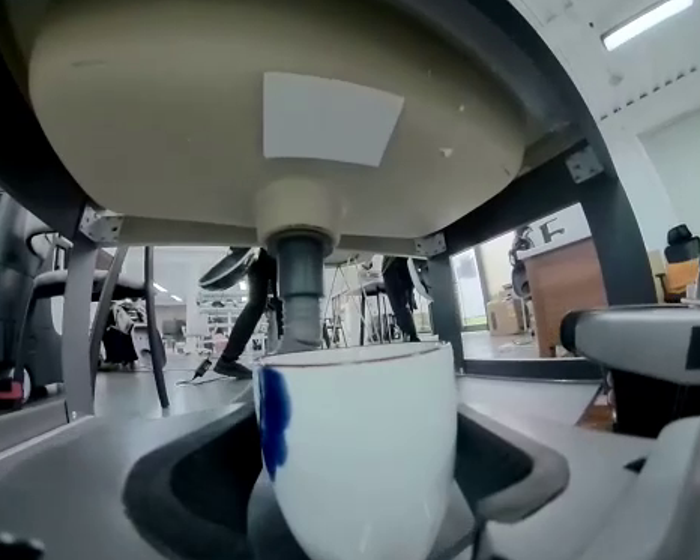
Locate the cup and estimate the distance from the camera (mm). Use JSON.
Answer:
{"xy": [359, 451], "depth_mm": 48}

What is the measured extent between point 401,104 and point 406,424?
167 mm

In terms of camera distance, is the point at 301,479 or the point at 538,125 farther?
the point at 538,125

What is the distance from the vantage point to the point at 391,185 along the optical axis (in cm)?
19.2

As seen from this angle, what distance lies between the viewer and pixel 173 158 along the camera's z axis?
5.19 inches

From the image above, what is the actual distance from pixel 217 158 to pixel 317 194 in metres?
0.078

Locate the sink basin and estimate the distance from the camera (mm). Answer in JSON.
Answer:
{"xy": [251, 99], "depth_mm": 107}

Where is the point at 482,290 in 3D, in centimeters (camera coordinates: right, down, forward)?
(257.5, 17.2, 401.1)

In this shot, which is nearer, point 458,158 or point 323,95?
point 323,95

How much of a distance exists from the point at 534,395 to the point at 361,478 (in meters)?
0.288

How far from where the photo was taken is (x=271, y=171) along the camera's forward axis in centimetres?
15.8

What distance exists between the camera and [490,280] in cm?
387.0

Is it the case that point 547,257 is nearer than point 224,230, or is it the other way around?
point 224,230

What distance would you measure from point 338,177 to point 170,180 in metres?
0.137

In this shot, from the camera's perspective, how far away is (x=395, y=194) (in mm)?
207

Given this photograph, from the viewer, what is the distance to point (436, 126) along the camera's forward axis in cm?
14.5

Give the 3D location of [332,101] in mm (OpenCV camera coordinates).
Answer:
(-11, -105, 116)

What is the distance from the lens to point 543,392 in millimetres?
209

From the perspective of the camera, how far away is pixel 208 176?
6.07 inches
